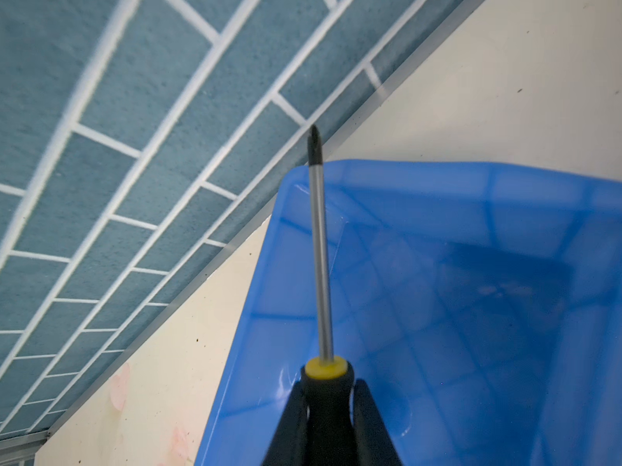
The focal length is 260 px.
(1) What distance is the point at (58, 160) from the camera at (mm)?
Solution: 171
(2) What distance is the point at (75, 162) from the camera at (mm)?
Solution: 174
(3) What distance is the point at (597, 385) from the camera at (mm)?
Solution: 63
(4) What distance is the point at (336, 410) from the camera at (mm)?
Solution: 70
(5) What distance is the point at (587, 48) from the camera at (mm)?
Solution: 125
